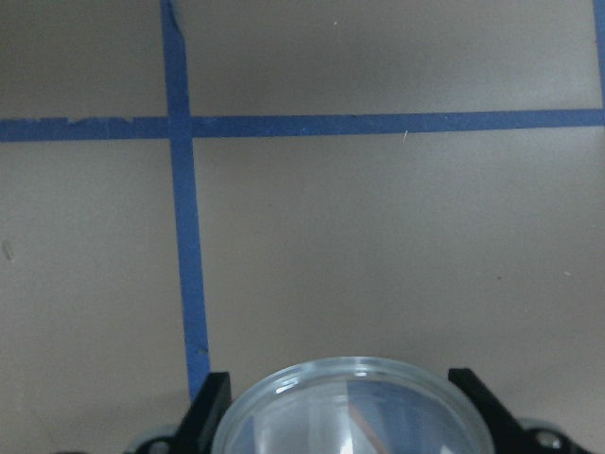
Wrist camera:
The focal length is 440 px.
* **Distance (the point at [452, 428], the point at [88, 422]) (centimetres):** 14.7
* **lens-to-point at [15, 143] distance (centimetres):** 18.3
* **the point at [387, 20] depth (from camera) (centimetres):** 22.1
